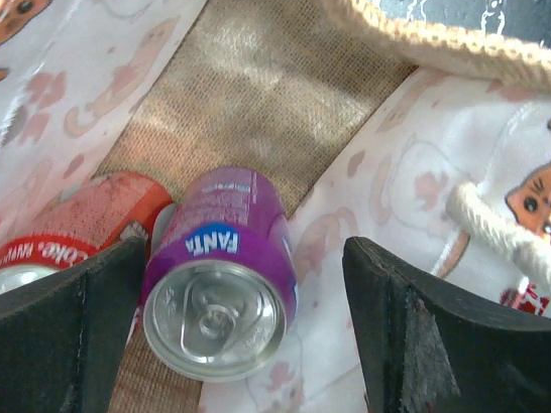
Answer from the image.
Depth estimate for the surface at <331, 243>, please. 7.7 inches
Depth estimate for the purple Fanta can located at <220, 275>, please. 5.6 inches
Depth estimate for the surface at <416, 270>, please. 4.2 inches
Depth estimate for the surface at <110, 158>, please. 9.3 inches
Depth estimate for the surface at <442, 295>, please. 3.5 inches
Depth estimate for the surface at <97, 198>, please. 7.3 inches
